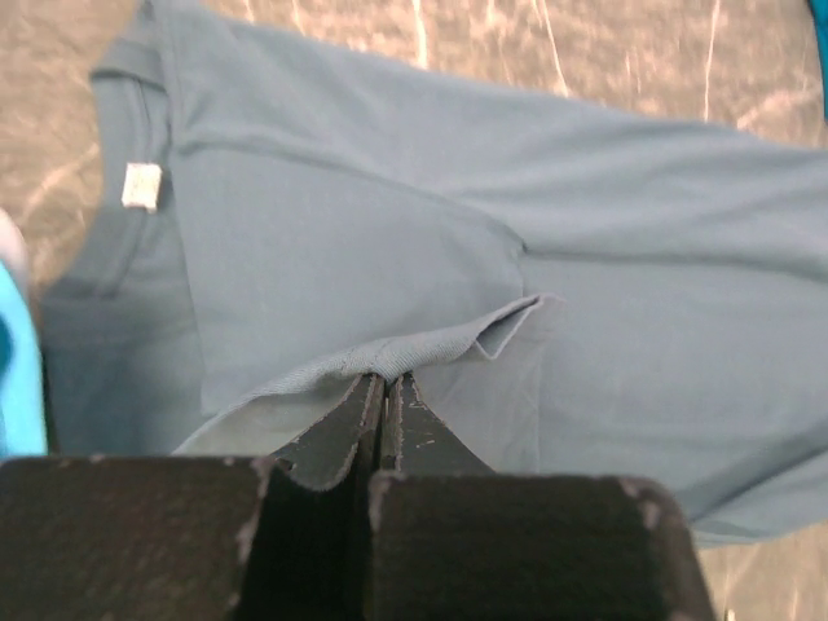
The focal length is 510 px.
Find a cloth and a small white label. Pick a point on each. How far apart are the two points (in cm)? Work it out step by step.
Cloth: at (597, 281), depth ~ 36.2 cm
Small white label: at (142, 184), depth ~ 31.1 cm
Gap across the image ~ 30.4 cm
Depth gap = 36.2 - 31.1 = 5.1 cm
Straight-line distance = sqrt(gap across the image**2 + depth gap**2) = sqrt(30.4**2 + 5.1**2) = 30.8 cm
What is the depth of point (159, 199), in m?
0.312
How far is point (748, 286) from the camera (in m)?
0.389
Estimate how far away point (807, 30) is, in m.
0.464
